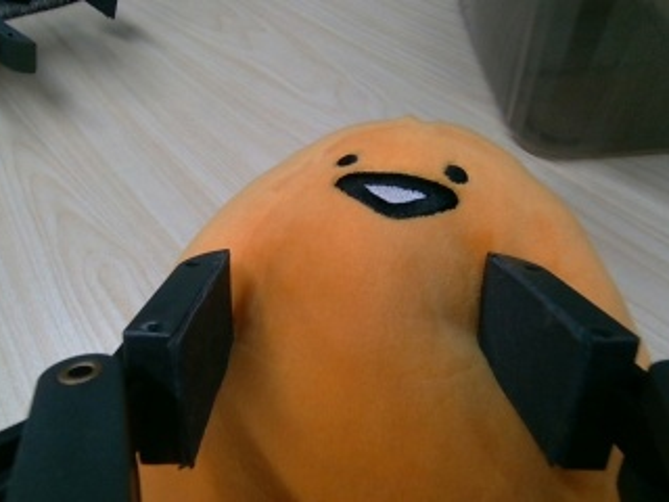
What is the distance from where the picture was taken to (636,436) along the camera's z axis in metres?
0.07

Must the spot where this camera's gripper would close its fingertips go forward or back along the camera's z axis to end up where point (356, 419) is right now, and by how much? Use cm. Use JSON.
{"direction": "back", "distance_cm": 1.8}

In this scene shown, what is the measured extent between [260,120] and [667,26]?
19.8cm

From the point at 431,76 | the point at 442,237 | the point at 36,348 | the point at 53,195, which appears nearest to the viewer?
the point at 442,237

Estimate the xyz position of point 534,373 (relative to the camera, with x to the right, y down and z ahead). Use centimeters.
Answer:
(3.5, 2.1, 8.0)

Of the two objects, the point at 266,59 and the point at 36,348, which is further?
the point at 266,59

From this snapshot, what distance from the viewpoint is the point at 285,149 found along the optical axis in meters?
0.26

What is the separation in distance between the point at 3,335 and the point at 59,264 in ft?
0.13

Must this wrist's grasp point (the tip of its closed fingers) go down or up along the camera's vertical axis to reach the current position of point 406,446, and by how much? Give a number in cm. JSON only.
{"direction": "down", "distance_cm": 3.3}

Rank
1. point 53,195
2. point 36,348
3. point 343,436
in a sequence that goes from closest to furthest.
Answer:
point 343,436 → point 36,348 → point 53,195

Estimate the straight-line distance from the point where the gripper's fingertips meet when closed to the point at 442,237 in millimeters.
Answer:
26

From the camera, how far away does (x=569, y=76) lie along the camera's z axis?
201mm

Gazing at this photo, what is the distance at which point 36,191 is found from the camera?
9.85 inches

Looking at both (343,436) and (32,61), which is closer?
(343,436)

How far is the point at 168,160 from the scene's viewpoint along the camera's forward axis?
259 millimetres

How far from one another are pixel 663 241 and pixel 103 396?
229mm

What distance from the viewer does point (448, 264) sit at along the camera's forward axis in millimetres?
110

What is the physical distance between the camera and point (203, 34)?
342mm

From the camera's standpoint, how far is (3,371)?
0.19 meters

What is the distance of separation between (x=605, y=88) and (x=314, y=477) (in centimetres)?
20.4

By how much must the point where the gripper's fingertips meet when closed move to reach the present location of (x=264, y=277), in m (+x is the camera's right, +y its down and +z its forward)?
(-0.021, 0.000, 0.005)

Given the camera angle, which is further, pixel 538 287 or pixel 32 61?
pixel 32 61

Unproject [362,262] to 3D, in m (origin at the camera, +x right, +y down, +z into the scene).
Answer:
(0.007, 0.003, 0.109)

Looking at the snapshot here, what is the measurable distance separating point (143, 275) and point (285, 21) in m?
0.23

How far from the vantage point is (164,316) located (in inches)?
2.77

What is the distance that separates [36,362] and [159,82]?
20.4 cm

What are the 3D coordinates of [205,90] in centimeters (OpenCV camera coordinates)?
(-8.6, -10.6, 29.8)
